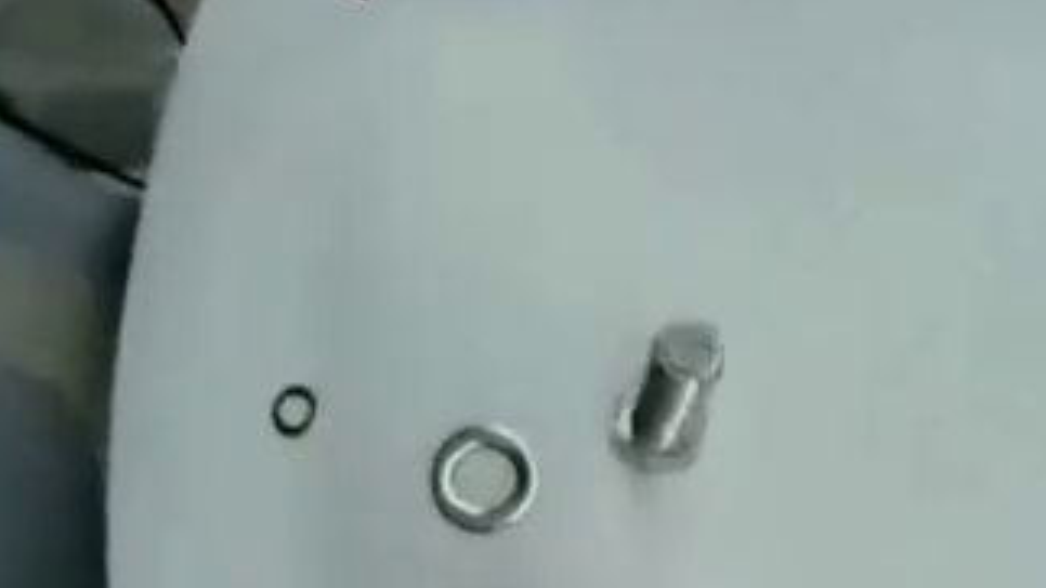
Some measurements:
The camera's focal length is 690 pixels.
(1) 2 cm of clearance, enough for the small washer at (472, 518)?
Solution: Nope.
